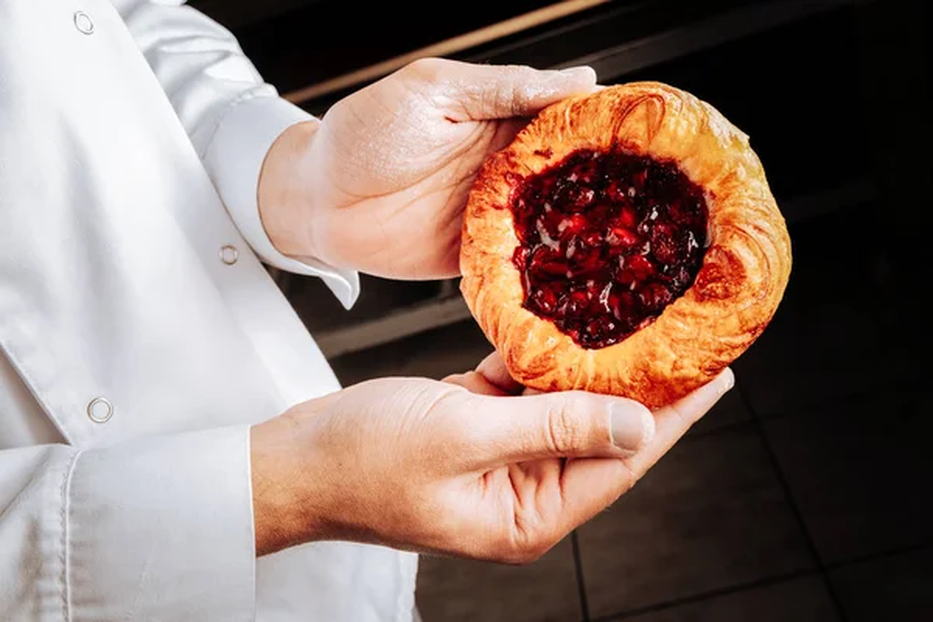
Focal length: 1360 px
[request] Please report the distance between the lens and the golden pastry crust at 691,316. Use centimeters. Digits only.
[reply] 48.9
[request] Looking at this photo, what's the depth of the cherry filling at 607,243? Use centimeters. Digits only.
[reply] 51.2
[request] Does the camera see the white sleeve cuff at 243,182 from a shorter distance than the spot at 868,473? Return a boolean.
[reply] true
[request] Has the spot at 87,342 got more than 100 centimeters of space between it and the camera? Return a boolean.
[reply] false
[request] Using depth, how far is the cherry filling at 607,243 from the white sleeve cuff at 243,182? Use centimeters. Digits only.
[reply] 16.9
